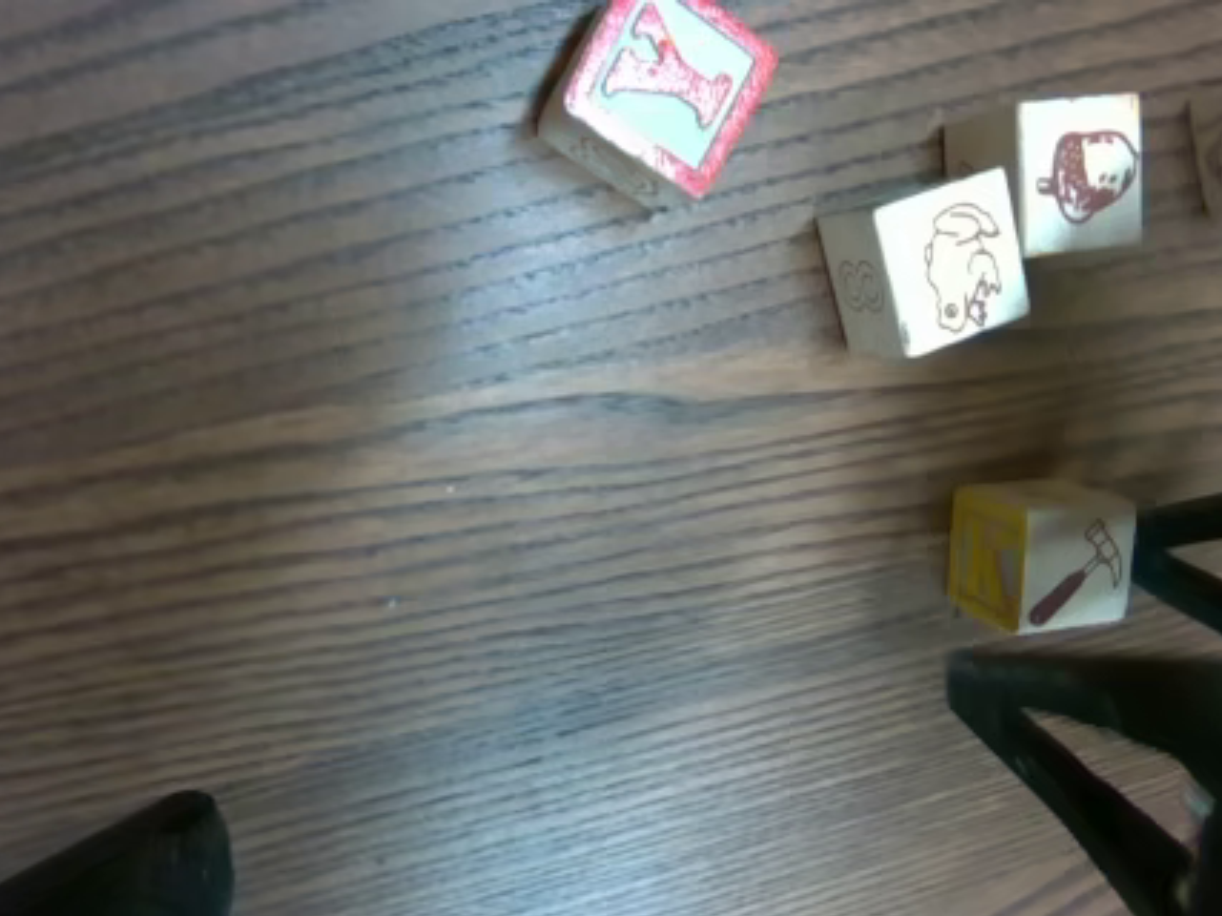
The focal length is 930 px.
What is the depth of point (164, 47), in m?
0.16
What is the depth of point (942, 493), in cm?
23.1
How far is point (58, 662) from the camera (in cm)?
17.8
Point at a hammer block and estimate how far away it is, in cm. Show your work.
Position in the image: (1045, 530)
Endpoints: (951, 558), (1131, 558)
Apparent size = 1131 − 951 = 180 px
True size ≈ 4.1 cm
Depth = focal length × true size / apparent size = 930 × 4.1 / 180 = 21.2 cm
